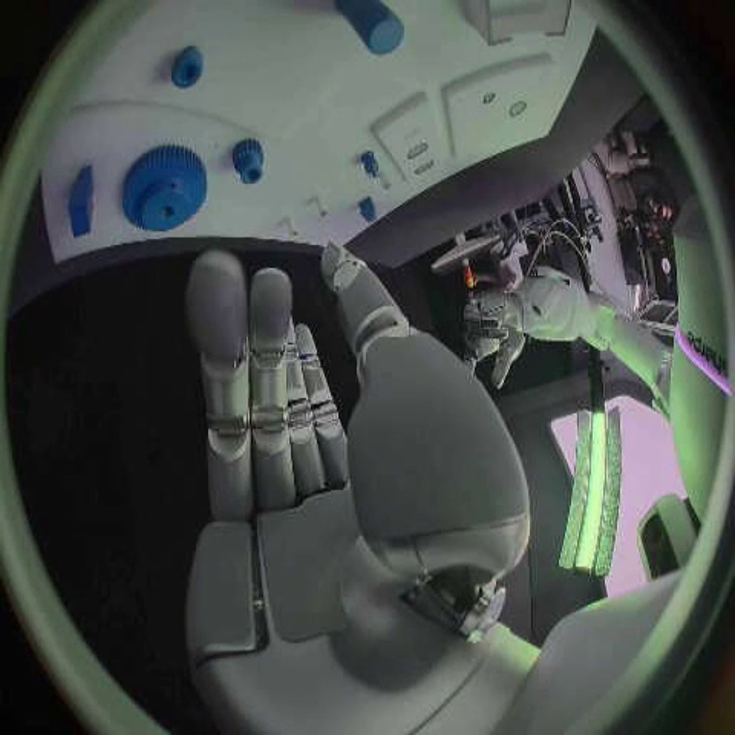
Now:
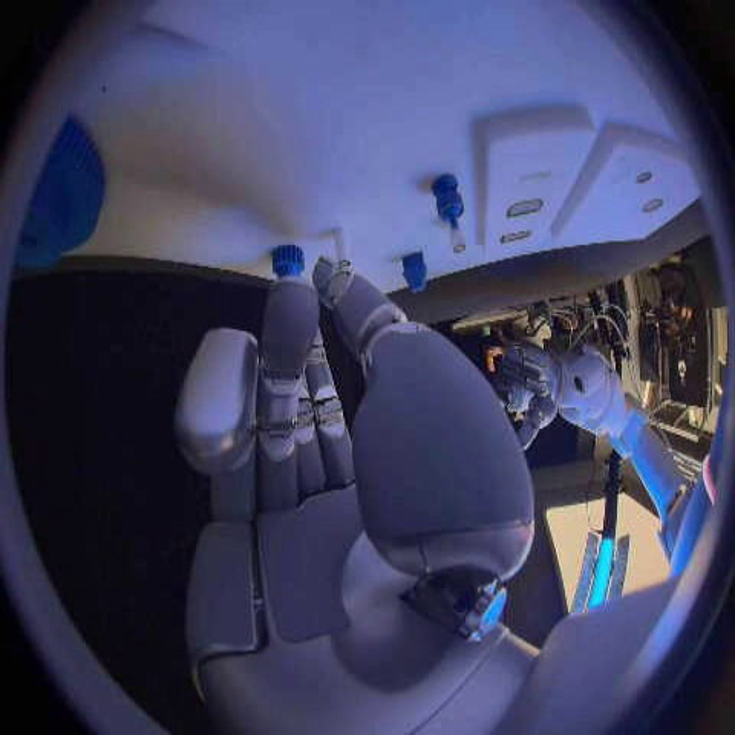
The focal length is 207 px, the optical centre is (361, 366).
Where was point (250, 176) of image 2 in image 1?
[274, 180]
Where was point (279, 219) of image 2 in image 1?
[286, 198]
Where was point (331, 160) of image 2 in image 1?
[310, 164]
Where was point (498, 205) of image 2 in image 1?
[400, 156]
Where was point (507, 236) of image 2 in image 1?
[419, 169]
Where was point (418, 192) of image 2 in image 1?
[354, 164]
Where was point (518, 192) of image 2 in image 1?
[407, 145]
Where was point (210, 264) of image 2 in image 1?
[245, 234]
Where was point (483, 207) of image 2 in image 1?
[393, 159]
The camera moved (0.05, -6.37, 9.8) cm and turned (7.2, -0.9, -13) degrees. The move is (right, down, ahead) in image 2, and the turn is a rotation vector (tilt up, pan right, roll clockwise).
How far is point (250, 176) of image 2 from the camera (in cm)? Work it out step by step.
Same point in image 1: (274, 180)
Lens distortion: too large to triangulate
Depth by eye ≈ 6.3 cm
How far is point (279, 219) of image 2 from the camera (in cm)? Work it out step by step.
Same point in image 1: (286, 198)
Lens distortion: too large to triangulate
Depth by eye ≈ 9.4 cm
